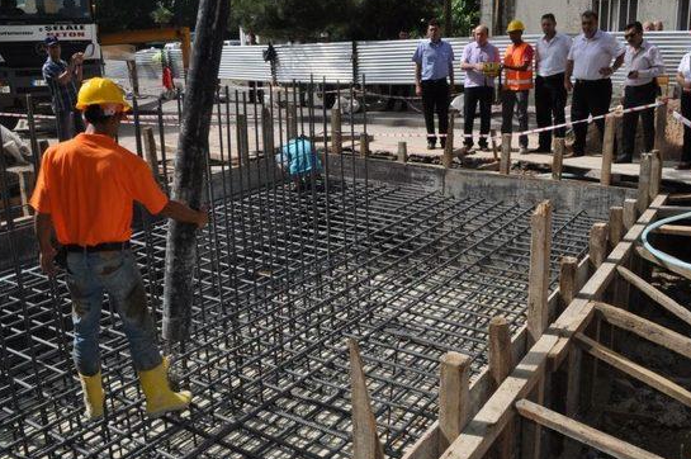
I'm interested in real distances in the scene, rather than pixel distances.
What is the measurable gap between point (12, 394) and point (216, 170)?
199 inches

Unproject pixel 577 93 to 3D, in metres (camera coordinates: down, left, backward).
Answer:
(-1.42, -2.42, -7.24)

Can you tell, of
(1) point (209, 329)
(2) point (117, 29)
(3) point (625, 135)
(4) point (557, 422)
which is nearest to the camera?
(4) point (557, 422)

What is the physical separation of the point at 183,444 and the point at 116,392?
442 millimetres

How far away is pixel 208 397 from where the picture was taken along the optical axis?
12.8 ft

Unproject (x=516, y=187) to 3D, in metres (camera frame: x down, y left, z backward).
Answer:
(-0.43, -1.75, -7.12)

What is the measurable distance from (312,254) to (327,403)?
2.38 metres

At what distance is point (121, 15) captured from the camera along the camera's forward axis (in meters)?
35.5

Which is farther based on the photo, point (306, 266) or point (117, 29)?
point (117, 29)

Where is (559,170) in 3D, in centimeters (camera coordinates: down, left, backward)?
(-58, -209, -679)

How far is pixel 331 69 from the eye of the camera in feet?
50.1

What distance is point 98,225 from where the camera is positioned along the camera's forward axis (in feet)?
9.69

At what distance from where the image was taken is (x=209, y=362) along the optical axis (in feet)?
13.3

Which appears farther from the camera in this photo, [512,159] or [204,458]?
[512,159]

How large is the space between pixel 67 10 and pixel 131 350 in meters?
10.4

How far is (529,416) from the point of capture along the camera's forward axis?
340 centimetres

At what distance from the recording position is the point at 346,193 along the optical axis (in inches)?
309

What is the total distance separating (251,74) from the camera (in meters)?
17.4

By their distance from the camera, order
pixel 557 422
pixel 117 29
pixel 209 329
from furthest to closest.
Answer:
1. pixel 117 29
2. pixel 209 329
3. pixel 557 422

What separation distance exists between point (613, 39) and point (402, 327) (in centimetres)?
397

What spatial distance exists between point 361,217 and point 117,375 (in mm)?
3299

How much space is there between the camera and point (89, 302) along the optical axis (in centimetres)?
312

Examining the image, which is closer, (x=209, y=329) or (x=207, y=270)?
(x=209, y=329)
